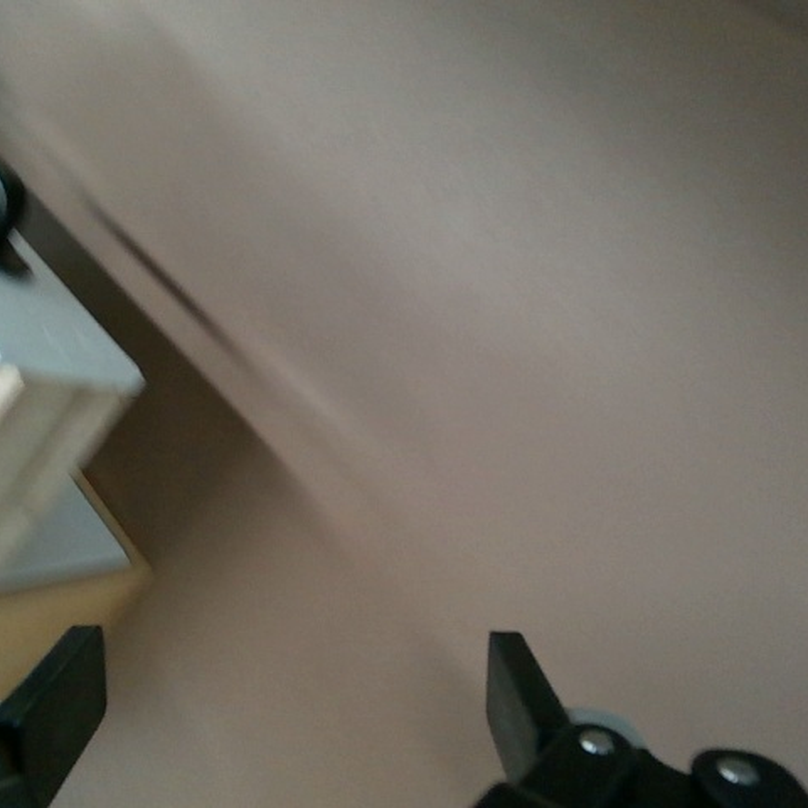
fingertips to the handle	26.3cm.
